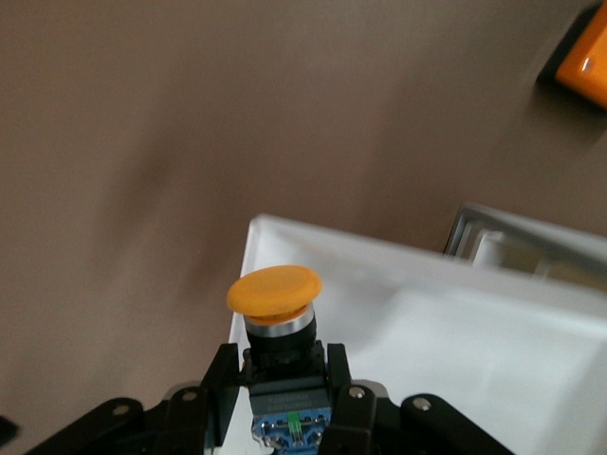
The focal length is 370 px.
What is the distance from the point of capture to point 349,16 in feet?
1.16

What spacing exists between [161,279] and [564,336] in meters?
0.39

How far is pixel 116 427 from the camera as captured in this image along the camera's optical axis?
0.10 metres

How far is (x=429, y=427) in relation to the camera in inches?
3.83

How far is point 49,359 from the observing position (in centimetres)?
47.7

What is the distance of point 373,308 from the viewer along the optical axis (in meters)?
0.22

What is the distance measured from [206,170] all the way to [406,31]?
0.813ft

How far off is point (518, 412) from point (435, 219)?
0.22m

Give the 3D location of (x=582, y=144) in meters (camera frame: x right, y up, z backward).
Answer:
(0.284, 0.087, -0.372)

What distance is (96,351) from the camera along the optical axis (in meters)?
0.47

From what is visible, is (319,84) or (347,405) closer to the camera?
(347,405)

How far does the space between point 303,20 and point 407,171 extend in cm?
18.4

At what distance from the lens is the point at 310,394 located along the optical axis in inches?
5.73

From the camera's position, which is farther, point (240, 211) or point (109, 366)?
point (109, 366)

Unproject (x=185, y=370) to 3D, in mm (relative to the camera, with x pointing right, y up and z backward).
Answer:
(-155, -181, -469)

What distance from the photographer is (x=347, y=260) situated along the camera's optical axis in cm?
21.3

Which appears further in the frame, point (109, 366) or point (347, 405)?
point (109, 366)

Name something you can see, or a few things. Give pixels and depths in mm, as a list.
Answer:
- button (275, 308): 139 mm
